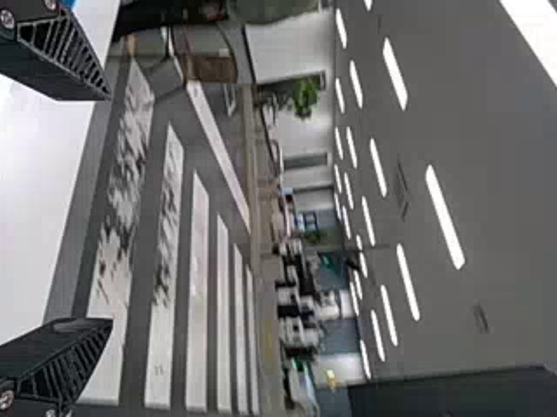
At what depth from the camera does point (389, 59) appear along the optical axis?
17.707 feet

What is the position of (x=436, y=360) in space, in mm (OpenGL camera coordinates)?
(1967, -1919, -4904)

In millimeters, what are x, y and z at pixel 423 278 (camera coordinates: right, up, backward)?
(1901, -931, -5142)

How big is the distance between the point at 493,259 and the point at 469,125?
124.1cm

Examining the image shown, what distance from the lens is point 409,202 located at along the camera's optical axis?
5.328 meters

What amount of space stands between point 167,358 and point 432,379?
1.862 m

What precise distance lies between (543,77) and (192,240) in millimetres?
2962

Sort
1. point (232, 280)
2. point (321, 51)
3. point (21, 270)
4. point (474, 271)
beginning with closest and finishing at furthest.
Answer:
point (21, 270)
point (474, 271)
point (232, 280)
point (321, 51)

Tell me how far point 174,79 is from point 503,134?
2.945 metres

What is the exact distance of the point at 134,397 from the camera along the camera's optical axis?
6.861 ft

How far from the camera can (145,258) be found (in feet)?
8.090

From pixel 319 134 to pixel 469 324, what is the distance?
505.2cm

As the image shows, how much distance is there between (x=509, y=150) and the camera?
3.089 m

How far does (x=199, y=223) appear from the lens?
3.850m

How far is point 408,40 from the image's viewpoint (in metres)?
4.791

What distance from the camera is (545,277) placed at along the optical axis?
2.797 meters

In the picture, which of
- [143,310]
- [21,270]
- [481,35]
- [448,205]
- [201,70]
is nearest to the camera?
[21,270]

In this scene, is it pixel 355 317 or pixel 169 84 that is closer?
pixel 169 84

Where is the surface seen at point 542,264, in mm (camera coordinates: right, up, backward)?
(1869, -403, -2830)

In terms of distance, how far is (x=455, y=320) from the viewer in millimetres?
4316

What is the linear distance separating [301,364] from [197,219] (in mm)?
4679

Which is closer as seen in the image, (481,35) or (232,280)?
(481,35)

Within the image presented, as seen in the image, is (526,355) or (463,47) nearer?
(526,355)
